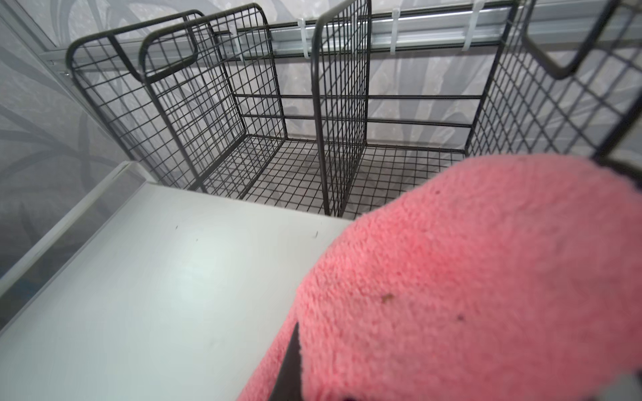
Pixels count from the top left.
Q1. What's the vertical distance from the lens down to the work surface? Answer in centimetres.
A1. 12.3

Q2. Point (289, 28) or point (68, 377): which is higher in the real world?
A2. point (289, 28)

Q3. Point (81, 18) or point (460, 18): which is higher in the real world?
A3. point (81, 18)

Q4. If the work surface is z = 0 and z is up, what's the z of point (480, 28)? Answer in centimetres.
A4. 3.2

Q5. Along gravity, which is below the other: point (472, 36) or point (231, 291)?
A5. point (231, 291)

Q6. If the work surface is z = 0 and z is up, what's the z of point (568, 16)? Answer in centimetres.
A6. 3.3

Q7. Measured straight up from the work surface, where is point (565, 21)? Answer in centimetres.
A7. 2.9

